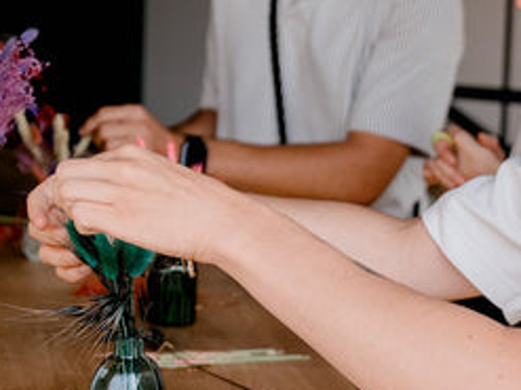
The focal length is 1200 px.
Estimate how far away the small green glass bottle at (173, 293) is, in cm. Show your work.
Edge pixels: (166, 256), (166, 330)
True size ~ 11.5 cm
Size in the image = 330 - 256 = 74 px
Distance from the camera = focal length * true size / size in the image = 1200 * 11.5 / 74 = 186.5 cm
